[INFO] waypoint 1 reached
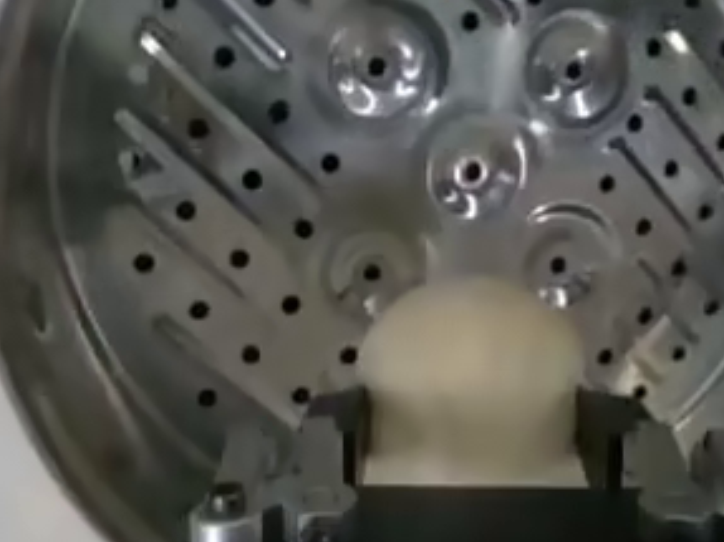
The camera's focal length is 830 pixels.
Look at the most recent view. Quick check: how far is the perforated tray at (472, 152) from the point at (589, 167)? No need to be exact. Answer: About 0.05 m.
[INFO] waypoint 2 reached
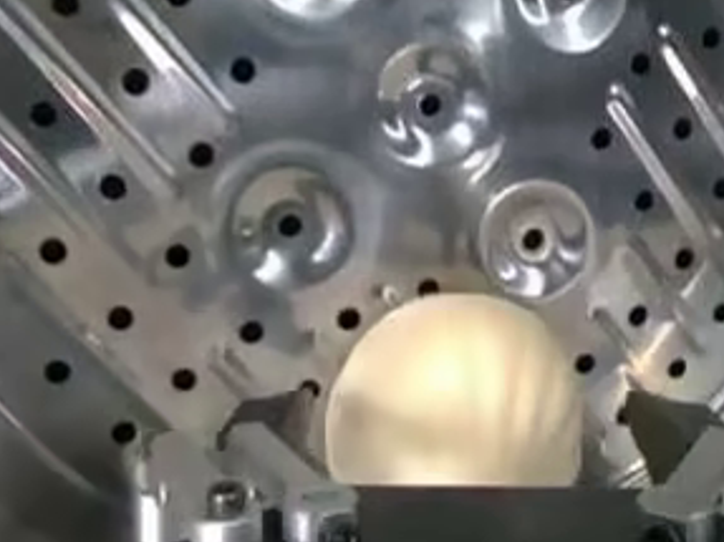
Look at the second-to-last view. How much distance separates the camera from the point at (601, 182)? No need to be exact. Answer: About 0.30 m.
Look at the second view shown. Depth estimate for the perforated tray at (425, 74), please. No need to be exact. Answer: About 0.22 m.
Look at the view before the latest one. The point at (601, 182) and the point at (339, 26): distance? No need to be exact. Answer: About 0.11 m.
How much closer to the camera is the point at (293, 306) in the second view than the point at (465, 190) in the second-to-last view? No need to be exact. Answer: 0.06 m.
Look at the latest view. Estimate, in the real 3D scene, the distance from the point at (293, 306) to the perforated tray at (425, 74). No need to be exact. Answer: About 0.07 m.
